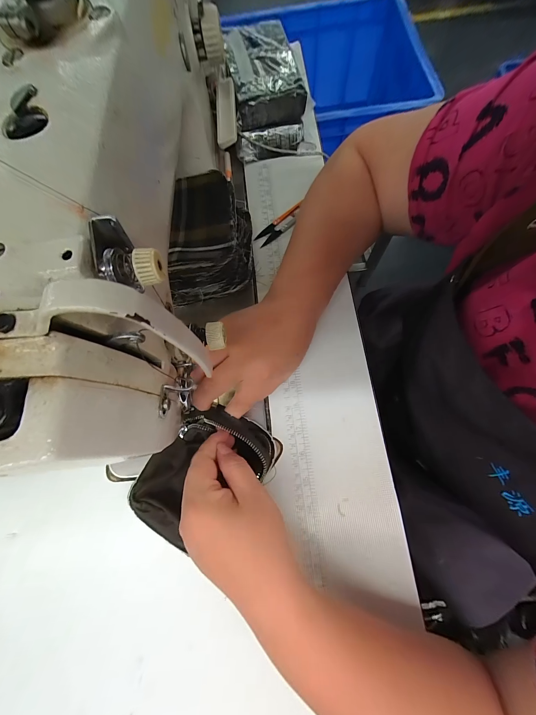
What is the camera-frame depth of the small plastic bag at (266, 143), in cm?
37.5
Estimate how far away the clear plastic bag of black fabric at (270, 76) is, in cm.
35.3
